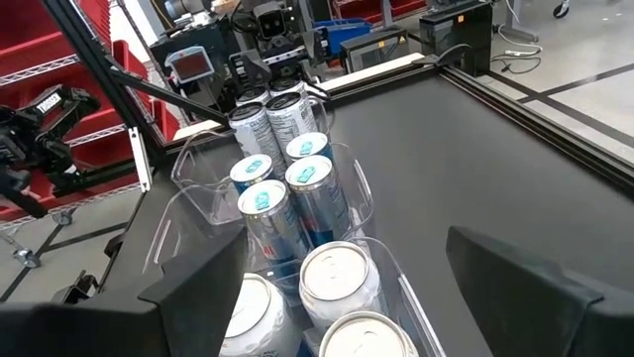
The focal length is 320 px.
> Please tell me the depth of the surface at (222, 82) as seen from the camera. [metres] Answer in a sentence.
I'd estimate 3.02 meters.
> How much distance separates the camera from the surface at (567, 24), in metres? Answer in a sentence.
It's 2.97 meters away.
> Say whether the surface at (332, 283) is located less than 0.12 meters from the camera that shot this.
no
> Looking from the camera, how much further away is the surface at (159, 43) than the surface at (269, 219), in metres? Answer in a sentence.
The surface at (159, 43) sits 2.45 meters further back.
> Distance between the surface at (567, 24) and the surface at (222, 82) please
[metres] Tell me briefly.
roughly 3.27 meters
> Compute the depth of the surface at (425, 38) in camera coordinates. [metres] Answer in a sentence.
It's roughly 2.60 meters from the lens.
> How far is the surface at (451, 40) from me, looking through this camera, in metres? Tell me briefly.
Close to 2.54 meters.
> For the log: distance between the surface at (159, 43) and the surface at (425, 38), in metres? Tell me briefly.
Around 2.25 meters.
